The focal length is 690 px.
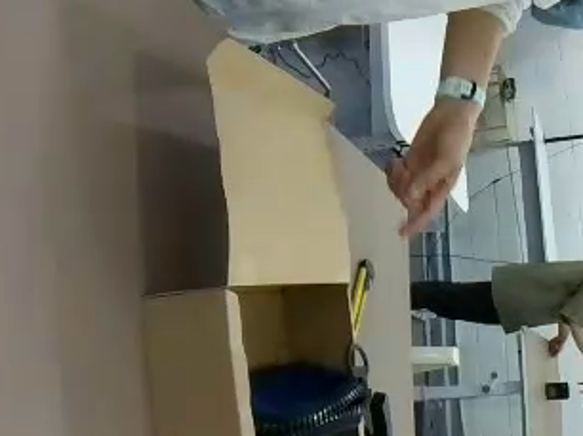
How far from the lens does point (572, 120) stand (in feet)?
14.813

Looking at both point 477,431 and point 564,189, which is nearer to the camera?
point 477,431

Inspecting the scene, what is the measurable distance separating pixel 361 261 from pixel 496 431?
10.823 feet

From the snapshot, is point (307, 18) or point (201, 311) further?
point (307, 18)

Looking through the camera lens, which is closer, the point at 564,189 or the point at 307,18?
the point at 307,18

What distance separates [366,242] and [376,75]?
377mm

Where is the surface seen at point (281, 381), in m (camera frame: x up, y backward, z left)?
(-0.155, -0.647, 0.012)

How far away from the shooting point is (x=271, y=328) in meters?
0.735

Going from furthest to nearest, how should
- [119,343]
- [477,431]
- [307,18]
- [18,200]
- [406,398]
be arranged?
[477,431] > [406,398] > [307,18] > [119,343] > [18,200]

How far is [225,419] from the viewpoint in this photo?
50.9 centimetres

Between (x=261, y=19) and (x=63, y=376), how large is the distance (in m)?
0.481

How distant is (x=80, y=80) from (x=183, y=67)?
0.480 ft

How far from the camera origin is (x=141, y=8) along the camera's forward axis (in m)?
0.598

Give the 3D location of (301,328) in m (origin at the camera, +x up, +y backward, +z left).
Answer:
(-0.120, -0.747, -0.010)

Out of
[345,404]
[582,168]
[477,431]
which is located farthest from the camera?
[582,168]

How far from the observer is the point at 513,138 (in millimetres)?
4532

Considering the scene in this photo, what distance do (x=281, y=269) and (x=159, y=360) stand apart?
0.423ft

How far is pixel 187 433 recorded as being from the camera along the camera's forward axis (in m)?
0.525

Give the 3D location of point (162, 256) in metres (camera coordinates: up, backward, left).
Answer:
(-0.031, -0.586, 0.111)

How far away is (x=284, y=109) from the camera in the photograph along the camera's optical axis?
645mm

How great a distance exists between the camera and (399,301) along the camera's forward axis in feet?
3.696

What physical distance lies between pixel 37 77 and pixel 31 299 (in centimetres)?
15.8

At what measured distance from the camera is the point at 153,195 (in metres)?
0.584
